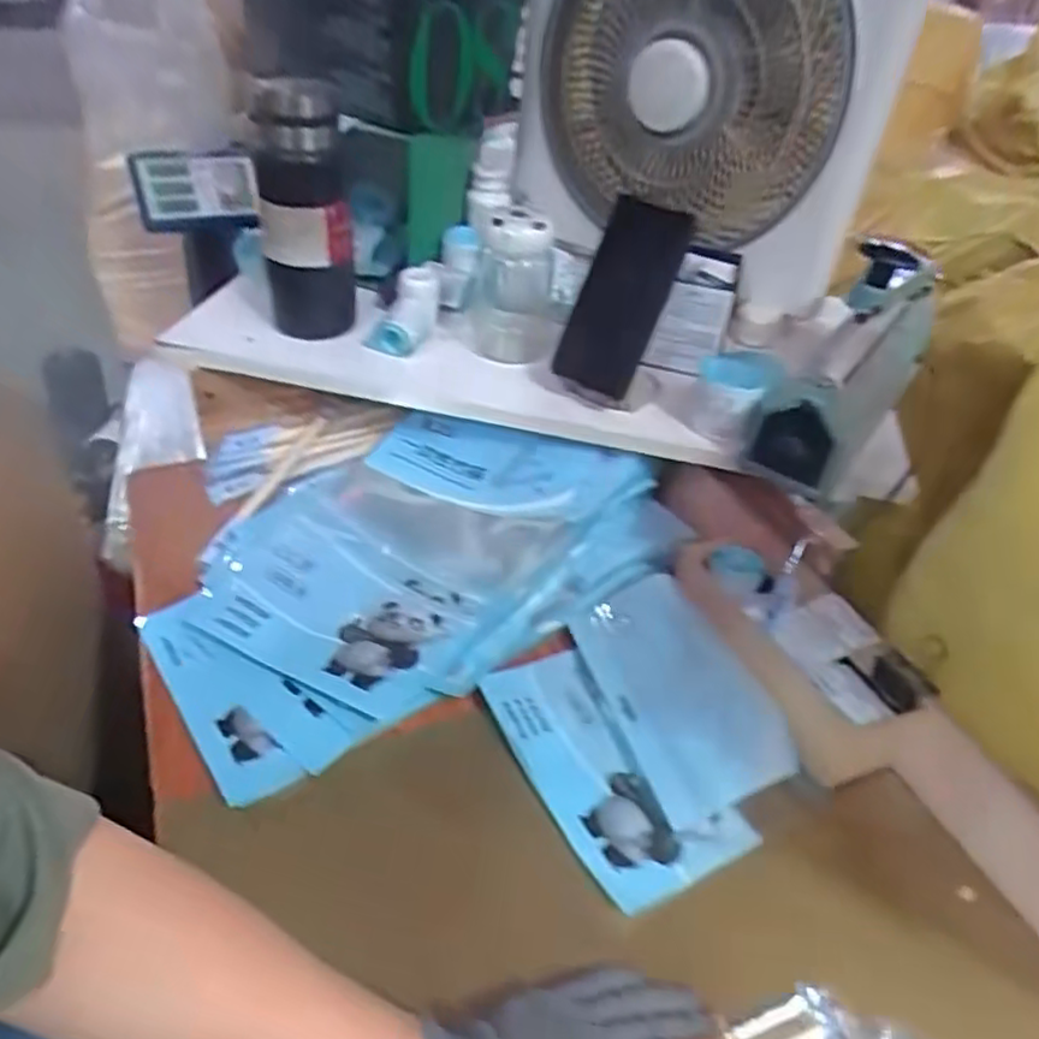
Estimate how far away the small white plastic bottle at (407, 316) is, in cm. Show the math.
Endpoints: (432, 265), (386, 354)
Physical span ~ 9.8 cm
Apparent span = sqrt((432 - 386)**2 + (354 - 265)**2) = 100 px
Focal length ~ 780 px
Distance from the camera = focal length * physical span / apparent span = 780 * 9.8 / 100 = 76.4 cm
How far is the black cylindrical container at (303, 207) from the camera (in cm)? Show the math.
Endpoints: (291, 76), (316, 341)
Physical span ~ 24.2 cm
Apparent span = sqrt((316 - 291)**2 + (341 - 76)**2) = 266 px
Distance from the camera = focal length * physical span / apparent span = 780 * 24.2 / 266 = 71.0 cm
